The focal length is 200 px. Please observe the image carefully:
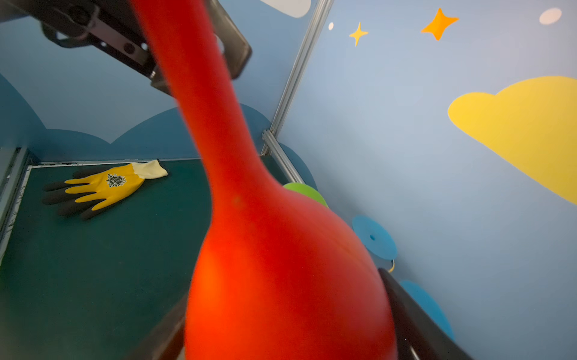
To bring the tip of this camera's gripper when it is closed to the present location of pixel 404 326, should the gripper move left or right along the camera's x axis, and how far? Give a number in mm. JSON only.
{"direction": "right", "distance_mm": 39}

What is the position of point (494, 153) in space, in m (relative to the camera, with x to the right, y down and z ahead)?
(0.380, -0.025, 0.374)

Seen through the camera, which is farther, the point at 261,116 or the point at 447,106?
the point at 261,116

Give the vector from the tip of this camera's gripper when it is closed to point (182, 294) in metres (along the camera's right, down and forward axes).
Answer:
(-0.237, 0.210, 0.353)

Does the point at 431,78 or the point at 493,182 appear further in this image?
the point at 431,78

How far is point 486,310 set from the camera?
39.1 centimetres

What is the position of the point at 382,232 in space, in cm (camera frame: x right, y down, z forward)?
(15.5, 9.9, 33.6)

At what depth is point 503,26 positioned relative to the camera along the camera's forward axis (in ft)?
1.179

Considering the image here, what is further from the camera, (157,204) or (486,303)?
(157,204)

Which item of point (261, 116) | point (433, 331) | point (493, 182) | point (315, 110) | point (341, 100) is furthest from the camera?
point (261, 116)

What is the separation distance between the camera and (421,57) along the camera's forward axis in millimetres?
466

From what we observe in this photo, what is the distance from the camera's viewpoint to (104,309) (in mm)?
385

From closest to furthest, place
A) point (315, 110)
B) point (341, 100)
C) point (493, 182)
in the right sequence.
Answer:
point (493, 182) < point (341, 100) < point (315, 110)

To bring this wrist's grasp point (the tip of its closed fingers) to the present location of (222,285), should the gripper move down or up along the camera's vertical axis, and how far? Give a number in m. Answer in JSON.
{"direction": "up", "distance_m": 0.018}

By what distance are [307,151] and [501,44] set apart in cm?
55.3

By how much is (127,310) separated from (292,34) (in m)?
0.821

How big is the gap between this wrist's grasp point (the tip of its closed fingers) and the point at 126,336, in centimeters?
47.1

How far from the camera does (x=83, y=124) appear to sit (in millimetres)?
573

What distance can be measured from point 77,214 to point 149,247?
0.184 meters

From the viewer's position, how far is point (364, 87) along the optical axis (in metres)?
0.586

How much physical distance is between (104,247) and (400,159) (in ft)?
2.381

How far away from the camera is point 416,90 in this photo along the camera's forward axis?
1.566 ft

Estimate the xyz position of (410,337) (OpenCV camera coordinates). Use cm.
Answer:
(4.0, 5.2, 6.7)

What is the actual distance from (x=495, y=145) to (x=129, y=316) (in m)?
0.755

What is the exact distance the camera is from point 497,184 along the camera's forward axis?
0.372 m

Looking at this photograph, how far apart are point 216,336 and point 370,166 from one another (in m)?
0.585

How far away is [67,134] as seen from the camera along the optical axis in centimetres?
57.0
